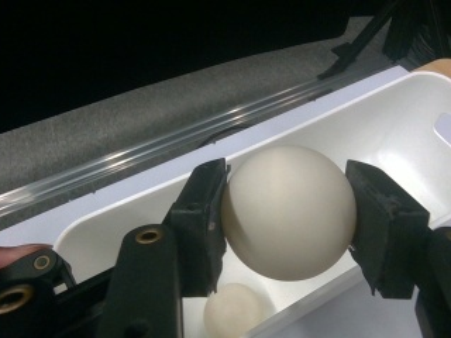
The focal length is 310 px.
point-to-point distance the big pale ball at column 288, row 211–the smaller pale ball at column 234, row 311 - 174mm
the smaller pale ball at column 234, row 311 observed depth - 225mm
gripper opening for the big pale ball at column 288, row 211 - 37mm
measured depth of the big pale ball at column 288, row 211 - 80mm
